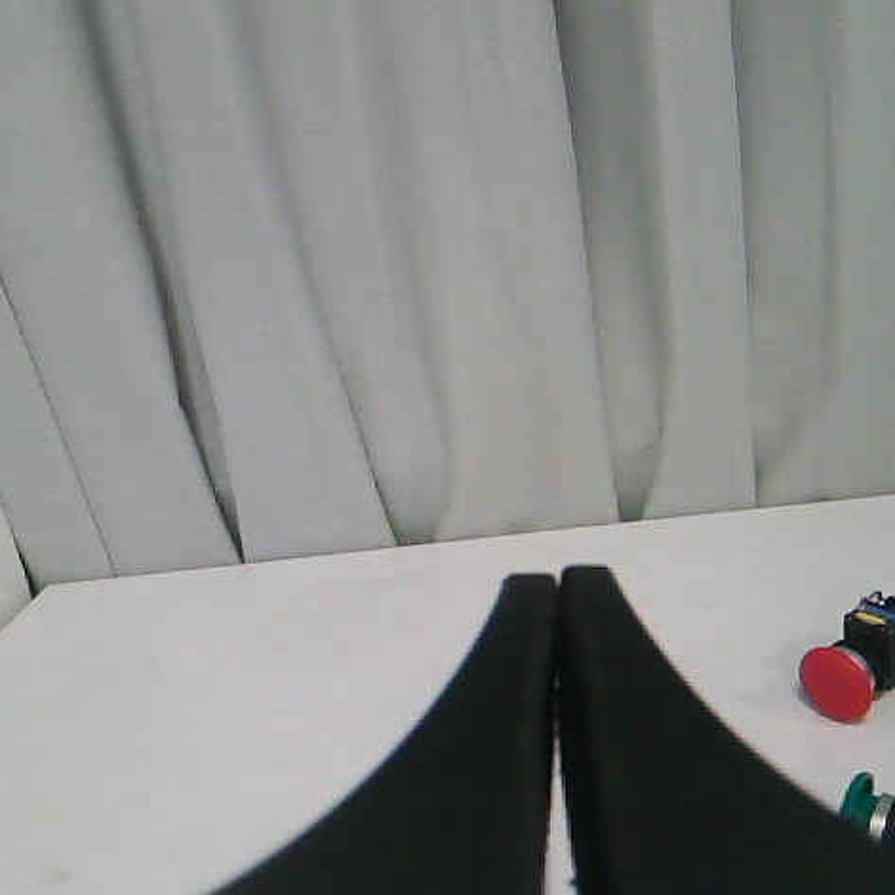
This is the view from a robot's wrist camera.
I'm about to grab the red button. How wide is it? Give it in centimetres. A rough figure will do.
3 centimeters.

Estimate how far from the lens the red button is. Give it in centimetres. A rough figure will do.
46 centimeters.

